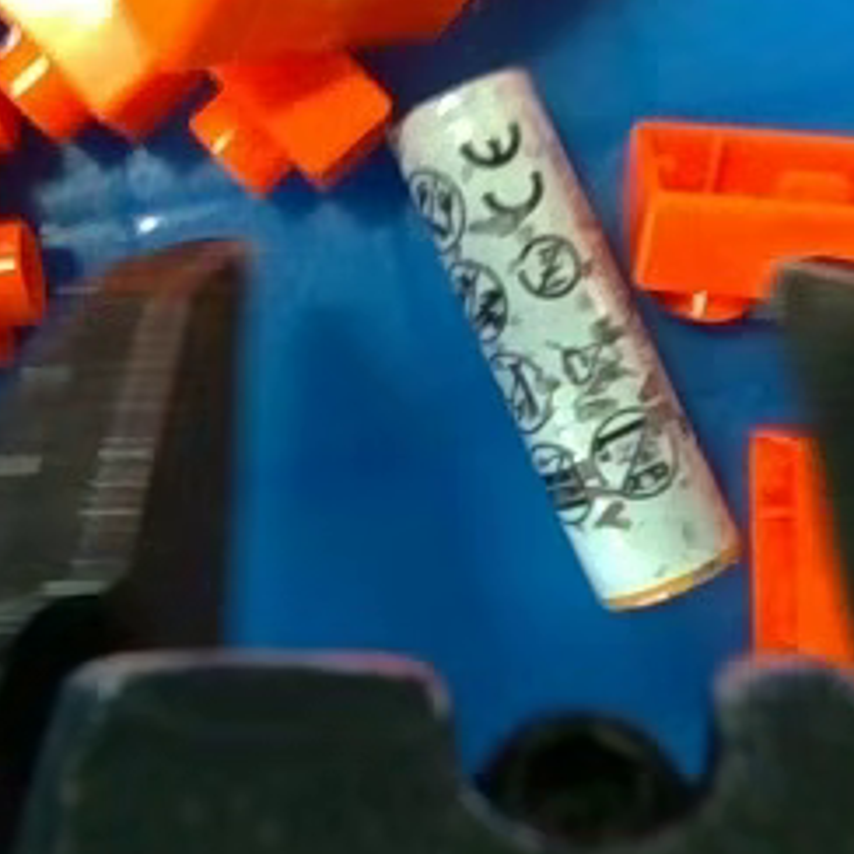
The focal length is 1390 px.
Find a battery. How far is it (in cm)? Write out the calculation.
Pixel: (498, 201)
Opposite edges: (449, 91), (682, 593)
Apparent size = √((682 − 449)² + (593 − 91)²) = 553 px
Physical size ≈ 5.0 cm
Distance from the camera = focal length × physical size ÷ apparent size = 1390 × 5.0 ÷ 553 = 12.6 cm
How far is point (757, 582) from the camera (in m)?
0.128
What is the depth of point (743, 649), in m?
0.132
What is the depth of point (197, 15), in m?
0.103
